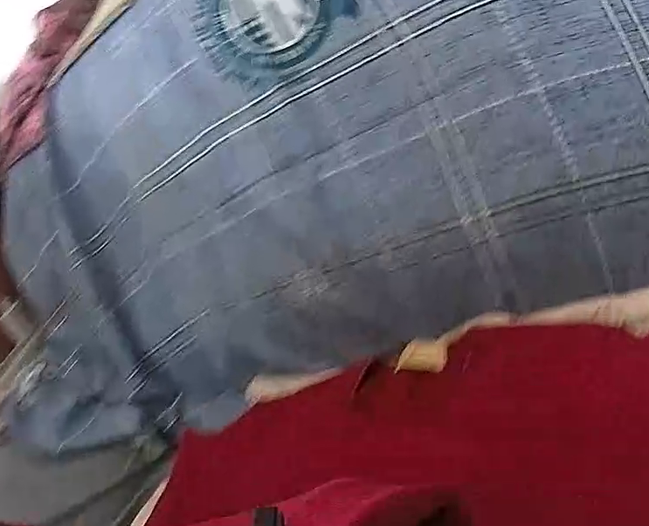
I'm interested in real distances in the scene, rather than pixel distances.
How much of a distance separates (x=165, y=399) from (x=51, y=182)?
0.987ft

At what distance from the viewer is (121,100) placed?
52.1 centimetres

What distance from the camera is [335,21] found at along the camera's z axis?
1.248 ft

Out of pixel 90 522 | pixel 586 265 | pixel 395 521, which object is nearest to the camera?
pixel 395 521

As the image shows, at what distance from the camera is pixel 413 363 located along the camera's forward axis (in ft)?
1.192

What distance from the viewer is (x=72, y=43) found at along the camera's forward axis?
1.954 feet

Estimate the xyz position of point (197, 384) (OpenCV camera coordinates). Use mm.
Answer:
(-132, 124, 538)

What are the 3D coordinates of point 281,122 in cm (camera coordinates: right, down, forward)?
(-3.3, -11.4, 42.0)

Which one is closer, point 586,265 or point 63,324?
point 586,265

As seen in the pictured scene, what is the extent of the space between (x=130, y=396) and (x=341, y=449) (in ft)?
1.078

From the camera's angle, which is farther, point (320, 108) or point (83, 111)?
point (83, 111)

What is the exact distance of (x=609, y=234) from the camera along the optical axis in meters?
0.312

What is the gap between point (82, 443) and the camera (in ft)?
1.730

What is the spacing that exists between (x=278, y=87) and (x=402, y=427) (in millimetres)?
276

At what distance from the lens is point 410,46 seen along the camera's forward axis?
357 millimetres

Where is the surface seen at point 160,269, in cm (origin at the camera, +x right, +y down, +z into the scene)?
(-16.4, 0.3, 52.3)

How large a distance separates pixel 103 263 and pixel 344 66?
0.356 m

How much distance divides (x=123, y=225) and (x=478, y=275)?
1.211 ft

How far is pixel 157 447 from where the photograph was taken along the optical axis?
0.559 meters

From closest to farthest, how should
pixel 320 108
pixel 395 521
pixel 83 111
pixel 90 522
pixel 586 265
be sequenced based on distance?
pixel 395 521 → pixel 586 265 → pixel 320 108 → pixel 90 522 → pixel 83 111

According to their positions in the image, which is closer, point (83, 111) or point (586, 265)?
point (586, 265)

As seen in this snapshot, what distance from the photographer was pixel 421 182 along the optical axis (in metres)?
0.371

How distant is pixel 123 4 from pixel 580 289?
0.518 m
